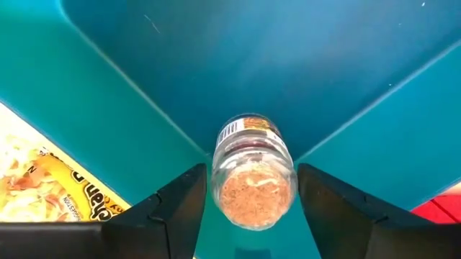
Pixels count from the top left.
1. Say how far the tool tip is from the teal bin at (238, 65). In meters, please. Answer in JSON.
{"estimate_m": 0.064}
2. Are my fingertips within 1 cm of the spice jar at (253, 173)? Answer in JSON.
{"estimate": false}
